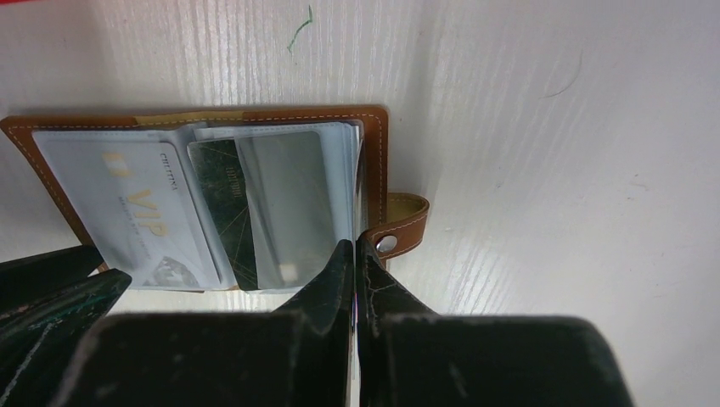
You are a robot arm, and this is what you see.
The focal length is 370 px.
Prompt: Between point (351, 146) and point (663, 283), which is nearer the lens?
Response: point (351, 146)

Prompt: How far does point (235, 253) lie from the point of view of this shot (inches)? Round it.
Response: 7

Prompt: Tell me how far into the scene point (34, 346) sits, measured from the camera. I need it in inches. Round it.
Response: 6

